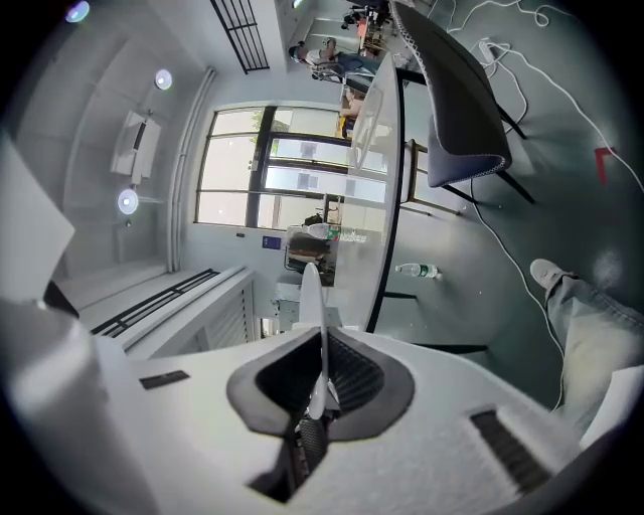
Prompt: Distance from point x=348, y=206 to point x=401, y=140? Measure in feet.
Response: 1.9 ft

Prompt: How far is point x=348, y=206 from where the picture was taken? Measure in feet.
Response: 3.0 ft

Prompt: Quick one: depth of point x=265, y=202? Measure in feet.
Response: 13.1 ft

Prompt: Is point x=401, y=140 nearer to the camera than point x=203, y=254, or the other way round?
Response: point x=401, y=140

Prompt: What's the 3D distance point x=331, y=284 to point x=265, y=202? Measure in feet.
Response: 9.4 ft

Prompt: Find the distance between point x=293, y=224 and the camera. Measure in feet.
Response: 13.5 ft

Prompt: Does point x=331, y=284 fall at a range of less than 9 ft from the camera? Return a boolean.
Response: false

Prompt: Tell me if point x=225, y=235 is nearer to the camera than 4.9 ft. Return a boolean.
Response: false

